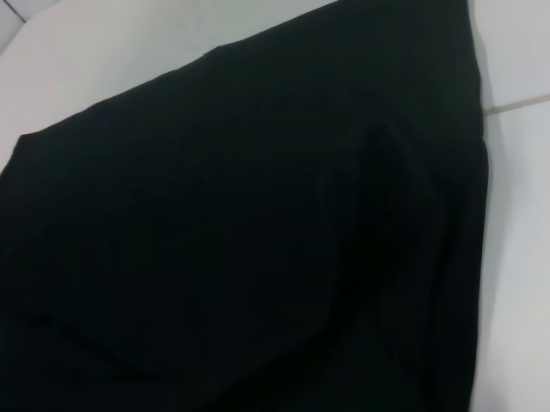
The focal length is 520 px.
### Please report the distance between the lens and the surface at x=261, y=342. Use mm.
Looks like 291 mm.

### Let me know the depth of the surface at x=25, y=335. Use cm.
Around 40.0 cm.

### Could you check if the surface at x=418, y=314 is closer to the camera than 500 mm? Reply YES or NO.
YES

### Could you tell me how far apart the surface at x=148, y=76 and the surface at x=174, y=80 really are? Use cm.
It's about 5.8 cm.

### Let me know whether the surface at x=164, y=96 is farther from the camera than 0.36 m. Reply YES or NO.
YES

